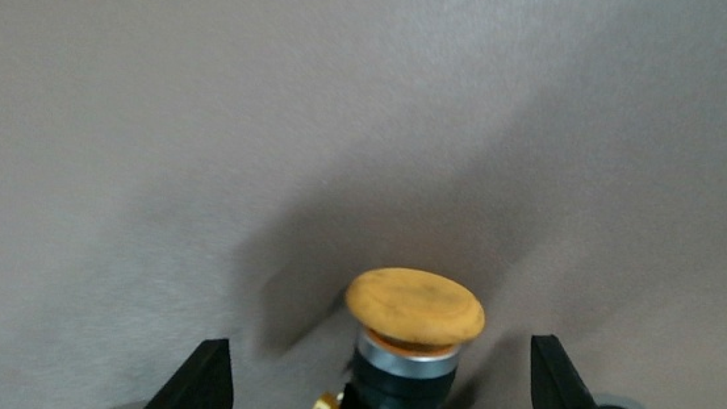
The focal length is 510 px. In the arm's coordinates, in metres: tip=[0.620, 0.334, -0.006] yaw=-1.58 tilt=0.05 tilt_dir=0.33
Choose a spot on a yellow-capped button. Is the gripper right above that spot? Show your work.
Yellow-capped button: at (412, 337)
Spot straight below the gripper: (381, 346)
Error right in the picture ~ 0.011 m
Error up in the picture ~ 0.017 m
Picture right, in the arm's axes = (cos(yaw), sin(yaw)) = (cos(-1.58), sin(-1.58)) = (-0.009, -1.000)
Picture up, in the arm's axes = (-sin(yaw), cos(yaw)) = (1.000, -0.009)
Move = error right * picture right + error up * picture up = 0.011 * (-0.009, -1.000) + 0.017 * (1.000, -0.009) = (0.017, -0.011) m
Target = tip + move = (0.620, 0.334) + (0.017, -0.011) = (0.637, 0.323) m
Length of the move = sqrt(0.017**2 + (-0.011)**2) = 0.02025 m
Lined up (within 0.02 m)? 0.02025 >= 0.02, so no
